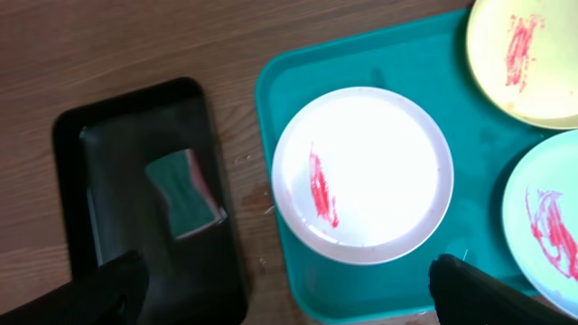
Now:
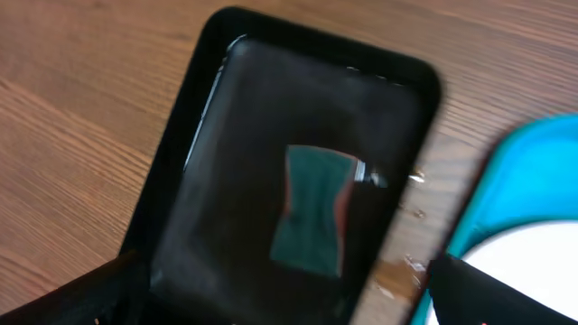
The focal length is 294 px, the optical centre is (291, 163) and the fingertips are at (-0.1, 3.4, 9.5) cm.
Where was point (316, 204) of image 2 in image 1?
[178, 188]
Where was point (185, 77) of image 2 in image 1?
[58, 176]
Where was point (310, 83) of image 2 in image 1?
[142, 128]
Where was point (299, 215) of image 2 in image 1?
[175, 202]
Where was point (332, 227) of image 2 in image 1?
[196, 193]
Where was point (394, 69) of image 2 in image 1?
[180, 90]
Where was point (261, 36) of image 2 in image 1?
[96, 120]
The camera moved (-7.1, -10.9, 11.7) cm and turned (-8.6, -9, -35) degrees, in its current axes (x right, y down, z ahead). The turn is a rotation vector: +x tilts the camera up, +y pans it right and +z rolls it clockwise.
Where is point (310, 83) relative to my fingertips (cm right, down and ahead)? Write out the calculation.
Match in image 1: (142, 128)
Lens distortion: small
Corrected for the turn = (142, 128) rotated by (8.6, 9, 35) degrees = (246, 22)
Parallax in x = 246 − 310 = -64 px
Pixels from centre = 246 − 291 = -45 px
Depth = (focal length × move right − pixels from centre × move ahead) / parallax = (294 × (-7.1) − (-45) × 11.7) / (-64) = (-2087.4 − (-526.5)) / (-64) = -1560.9 / (-64) = 24.4 cm
Right of the camera = (x − centre x) × depth / focal length = (310 − 291) × 24.4 / 294 = 1.6 cm
Down from the camera = (y − centre y) × depth / focal length = (83 − 163) × 24.4 / 294 = -6.6 cm
Offset = (right, down, depth) − fingertips = (1.6, -6.6, 24.4) − (-0.1, 3.4, 9.5) = (1.7, -10.0, 14.9) cm
Between the fingers? no
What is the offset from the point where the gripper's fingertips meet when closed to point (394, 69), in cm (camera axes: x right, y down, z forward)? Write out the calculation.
Match in image 1: (180, 90)
Lens distortion: small
Corrected for the turn = (180, 90) rotated by (8.6, 9, 35) degrees = (298, 7)
Parallax in x = 298 − 394 = -96 px
Pixels from centre = 298 − 291 = 7 px
Depth = (focal length × move right − pixels from centre × move ahead) / parallax = (294 × (-7.1) − 7 × 11.7) / (-96) = (-2087.4 − 81.9) / (-96) = -2169.3 / (-96) = 22.6 cm
Right of the camera = (x − centre x) × depth / focal length = (394 − 291) × 22.6 / 294 = 7.9 cm
Down from the camera = (y − centre y) × depth / focal length = (69 − 163) × 22.6 / 294 = -7.2 cm
Offset = (right, down, depth) − fingertips = (7.9, -7.2, 22.6) − (-0.1, 3.4, 9.5) = (8.0, -10.6, 13.1) cm
Between the fingers? no
